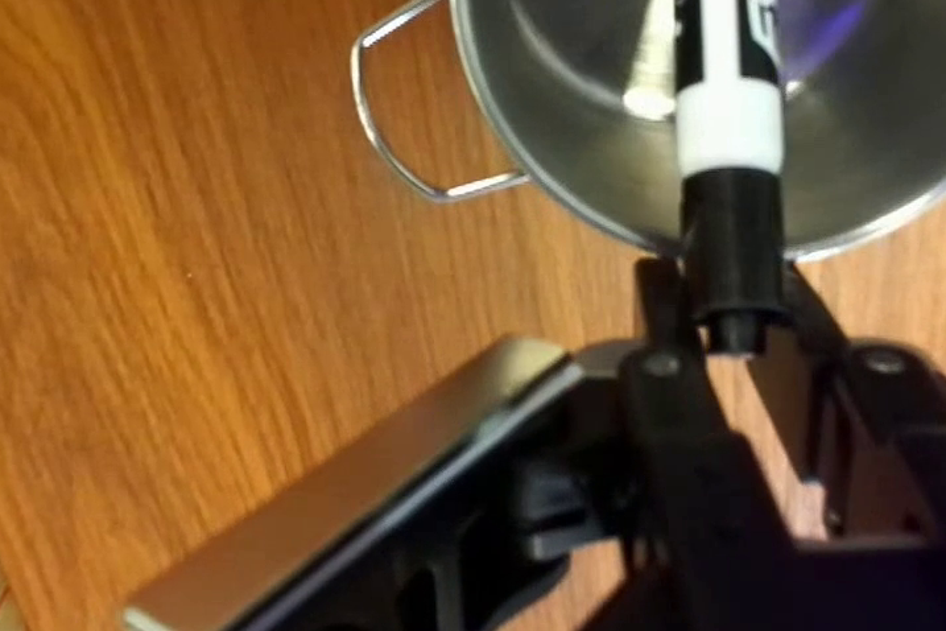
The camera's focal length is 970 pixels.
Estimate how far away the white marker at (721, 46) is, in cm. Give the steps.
True span ~ 1.7 cm
Edges: (675, 48), (776, 44)
Span in the image = sqrt((776 - 675)**2 + (48 - 44)**2) = 101 px
Depth = focal length * true span / span in the image = 970 * 1.7 / 101 = 16.3 cm
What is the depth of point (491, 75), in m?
0.16
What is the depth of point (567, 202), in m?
0.17
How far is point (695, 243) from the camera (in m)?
0.16
